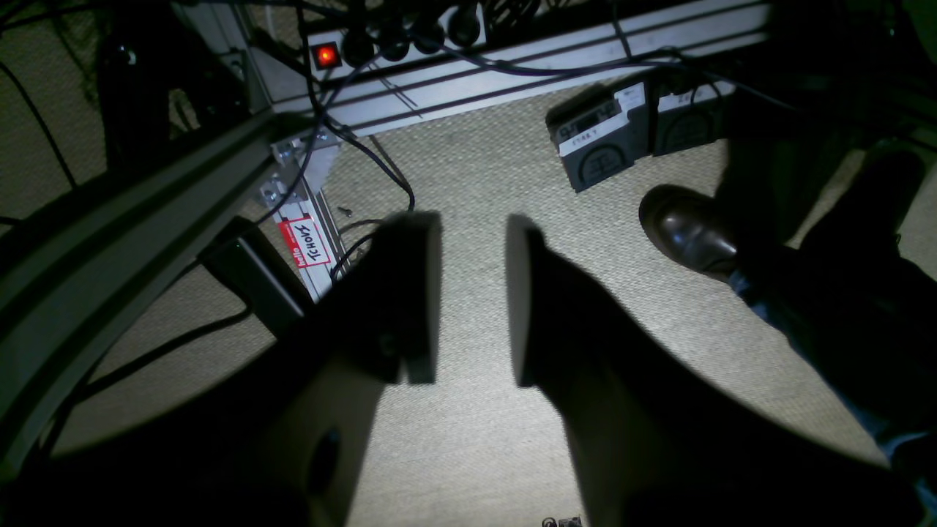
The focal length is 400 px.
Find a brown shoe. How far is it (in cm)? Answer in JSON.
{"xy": [688, 230], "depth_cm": 63.5}
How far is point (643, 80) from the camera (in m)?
0.547
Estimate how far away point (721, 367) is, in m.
0.901
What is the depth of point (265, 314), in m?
0.631
